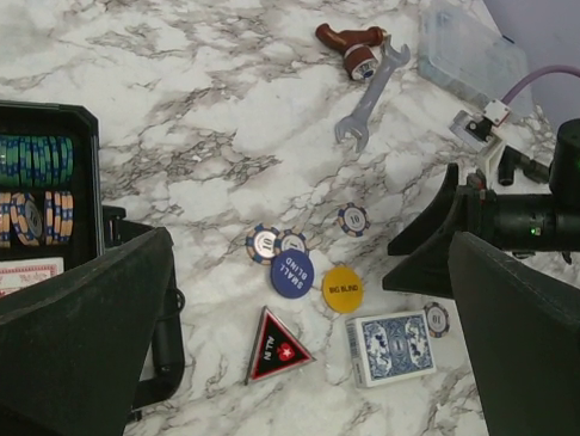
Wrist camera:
side offset from the gripper to the triangular disc (cm; use signs: + is left)	+3.8
forward distance from the jaw tips along the tool axis to the triangular disc (cm)	7.2
